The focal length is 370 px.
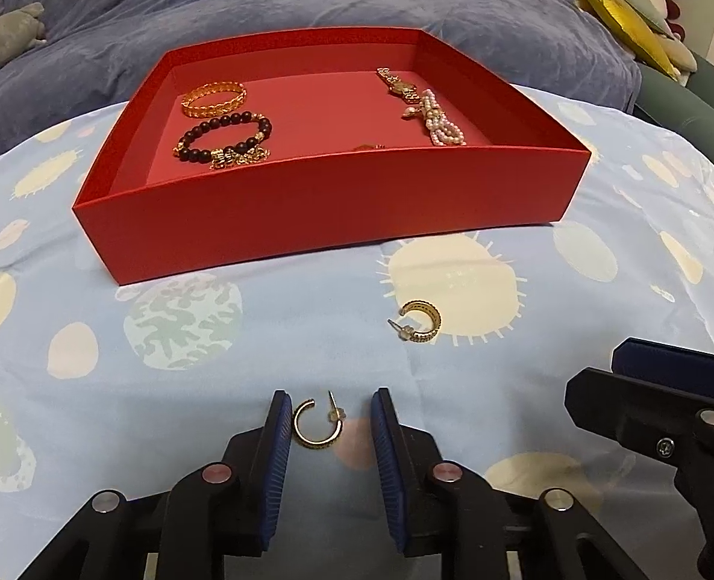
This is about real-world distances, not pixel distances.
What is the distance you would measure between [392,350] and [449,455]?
0.04 metres

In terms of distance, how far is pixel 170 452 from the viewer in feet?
0.35

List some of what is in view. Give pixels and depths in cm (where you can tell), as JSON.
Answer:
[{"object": "gold hoop earring", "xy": [417, 322]}, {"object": "red tray", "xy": [332, 208], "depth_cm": 15.1}]

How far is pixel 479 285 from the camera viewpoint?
0.16 meters

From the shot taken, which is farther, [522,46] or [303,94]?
[522,46]

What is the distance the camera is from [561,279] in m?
0.17

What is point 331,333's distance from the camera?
0.472ft

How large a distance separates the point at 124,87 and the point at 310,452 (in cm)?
78.9

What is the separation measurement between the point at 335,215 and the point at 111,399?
0.386 ft

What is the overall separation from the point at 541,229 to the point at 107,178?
0.757 ft

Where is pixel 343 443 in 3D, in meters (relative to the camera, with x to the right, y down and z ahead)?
(-0.004, 0.051, 0.118)

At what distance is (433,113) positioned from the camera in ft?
0.79

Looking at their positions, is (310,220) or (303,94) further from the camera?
(303,94)

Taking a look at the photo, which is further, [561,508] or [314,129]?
[314,129]

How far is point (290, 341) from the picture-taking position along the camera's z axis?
0.14 m

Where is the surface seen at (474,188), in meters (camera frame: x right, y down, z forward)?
(0.054, -0.046, 0.160)

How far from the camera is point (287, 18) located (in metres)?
0.59

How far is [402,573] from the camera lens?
91 millimetres
